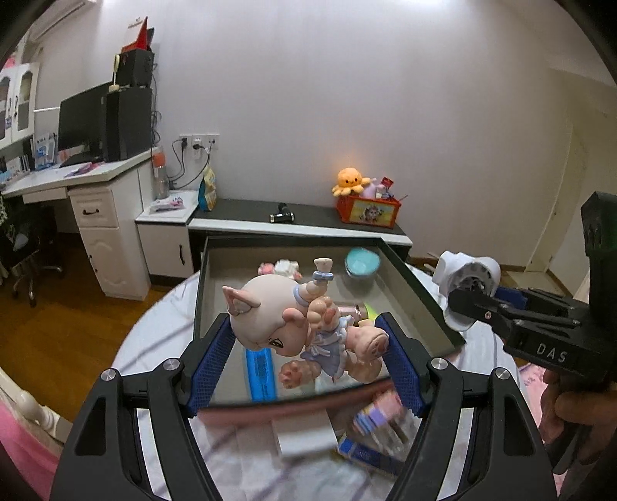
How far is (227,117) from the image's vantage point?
1.09 meters

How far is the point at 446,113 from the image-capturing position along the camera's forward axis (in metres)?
1.13

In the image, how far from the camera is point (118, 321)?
0.93 metres

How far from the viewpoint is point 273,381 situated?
7.95 inches

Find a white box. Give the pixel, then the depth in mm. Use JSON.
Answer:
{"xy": [305, 436], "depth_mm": 155}

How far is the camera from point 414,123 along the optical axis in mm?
1179

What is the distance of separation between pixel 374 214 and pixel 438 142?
0.71 meters

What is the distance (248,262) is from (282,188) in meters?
1.09

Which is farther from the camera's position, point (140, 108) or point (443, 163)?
point (443, 163)

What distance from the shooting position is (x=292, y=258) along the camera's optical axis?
357mm

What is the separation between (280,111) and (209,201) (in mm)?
617

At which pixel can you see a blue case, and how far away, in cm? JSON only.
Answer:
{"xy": [262, 370], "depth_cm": 20.6}

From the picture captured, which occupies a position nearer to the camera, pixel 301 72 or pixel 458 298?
pixel 458 298

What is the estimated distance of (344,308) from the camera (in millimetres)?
250

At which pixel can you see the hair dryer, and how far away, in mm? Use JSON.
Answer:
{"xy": [469, 285], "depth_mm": 149}

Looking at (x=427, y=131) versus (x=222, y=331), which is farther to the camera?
(x=427, y=131)

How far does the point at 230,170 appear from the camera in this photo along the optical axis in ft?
4.14

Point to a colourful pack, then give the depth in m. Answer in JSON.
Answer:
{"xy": [375, 413], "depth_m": 0.155}

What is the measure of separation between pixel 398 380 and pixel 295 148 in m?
1.32

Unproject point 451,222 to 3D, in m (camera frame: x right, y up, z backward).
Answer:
(1.174, 0.242, -1.597)

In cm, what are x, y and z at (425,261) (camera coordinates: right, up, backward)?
(101.4, -6.7, -177.0)

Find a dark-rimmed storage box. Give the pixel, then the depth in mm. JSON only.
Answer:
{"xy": [420, 289], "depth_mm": 287}
